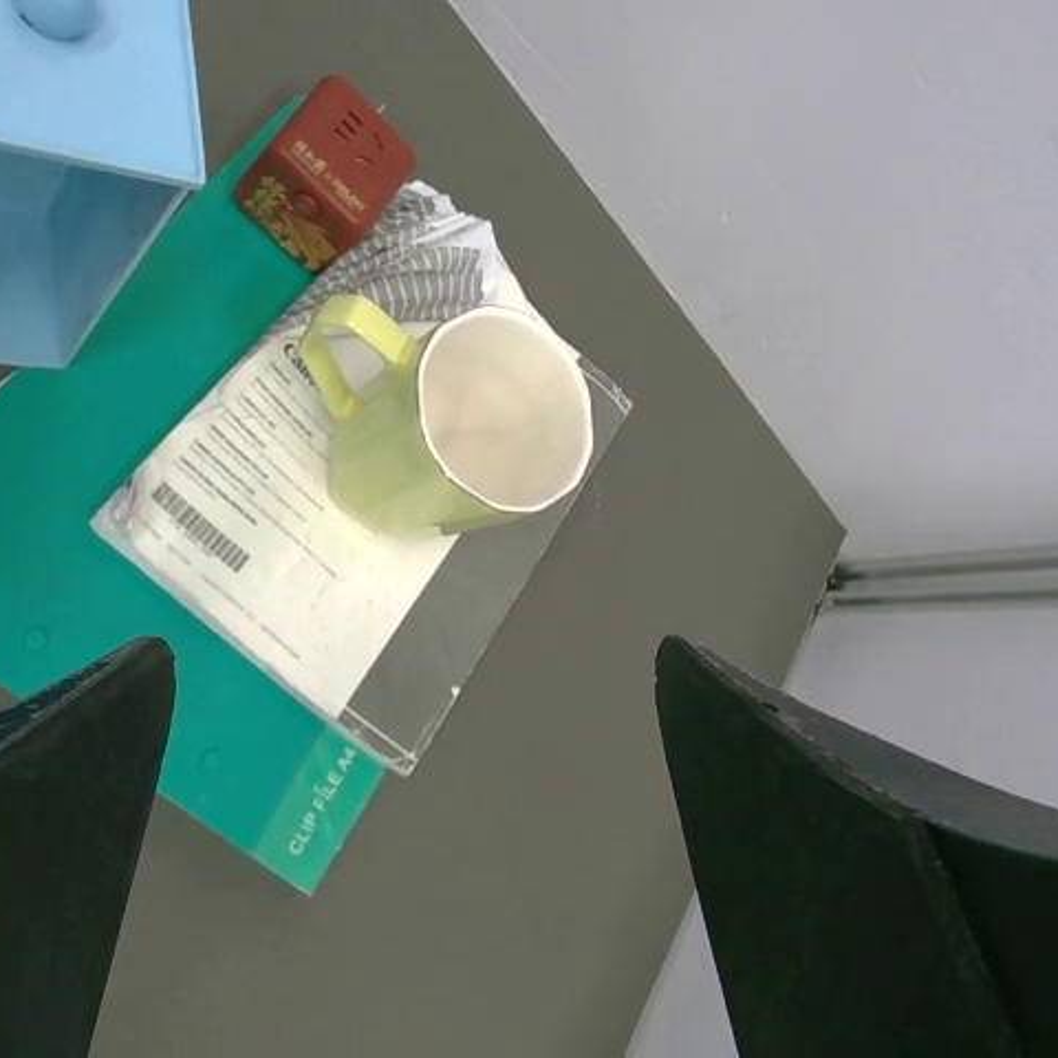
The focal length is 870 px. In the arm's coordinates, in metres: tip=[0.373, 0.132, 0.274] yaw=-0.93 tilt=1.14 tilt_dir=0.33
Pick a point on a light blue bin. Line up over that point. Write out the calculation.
Light blue bin: at (93, 120)
Where the gripper would land: (82, 671)
Offset right in the picture ≈ -0.044 m
Offset up in the picture ≈ 0.134 m
Picture right, in the arm's axes = (cos(yaw), sin(yaw)) = (cos(-0.93), sin(-0.93)) = (0.598, -0.802)
Picture up, in the arm's axes = (-sin(yaw), cos(yaw)) = (0.802, 0.598)
Move = offset right × picture right + offset up × picture up = -0.044 × (0.598, -0.802) + 0.134 × (0.802, 0.598) = (0.081, 0.115) m
New position = tip + move = (0.373, 0.132) + (0.081, 0.115) = (0.454, 0.247) m
Distance to move = √(0.081² + 0.115²) = 0.141 m
Lined up before the move (within 0.02 m)? 0.141 ≥ 0.02, so no
